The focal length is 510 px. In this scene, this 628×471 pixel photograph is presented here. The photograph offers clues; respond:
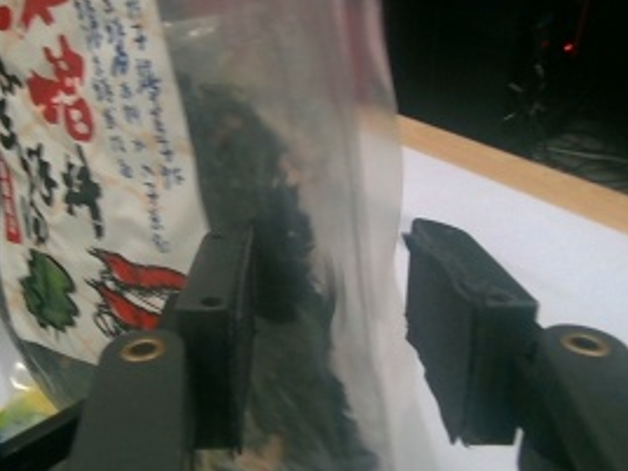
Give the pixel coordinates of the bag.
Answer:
(261, 179)

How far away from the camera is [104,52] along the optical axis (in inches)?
4.77

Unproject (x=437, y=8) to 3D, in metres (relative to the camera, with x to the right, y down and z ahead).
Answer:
(0.371, -0.690, 1.548)

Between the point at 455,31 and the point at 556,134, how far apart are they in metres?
0.701

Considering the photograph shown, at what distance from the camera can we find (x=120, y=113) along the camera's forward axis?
124 mm

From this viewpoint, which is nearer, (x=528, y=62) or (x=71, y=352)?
(x=71, y=352)

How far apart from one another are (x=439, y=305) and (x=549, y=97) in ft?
6.937

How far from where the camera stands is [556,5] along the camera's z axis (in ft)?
5.852

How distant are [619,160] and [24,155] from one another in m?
2.091

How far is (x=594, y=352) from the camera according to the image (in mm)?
67

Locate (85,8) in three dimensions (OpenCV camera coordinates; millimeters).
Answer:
(-56, -55, 119)

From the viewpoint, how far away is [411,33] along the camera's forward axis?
1.575 m

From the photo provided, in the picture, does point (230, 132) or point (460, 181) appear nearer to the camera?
point (230, 132)

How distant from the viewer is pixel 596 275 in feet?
1.253

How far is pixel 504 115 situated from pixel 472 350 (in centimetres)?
184.5

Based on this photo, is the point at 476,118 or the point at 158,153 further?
the point at 476,118

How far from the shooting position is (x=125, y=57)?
0.119 metres

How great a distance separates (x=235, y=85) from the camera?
0.111 meters
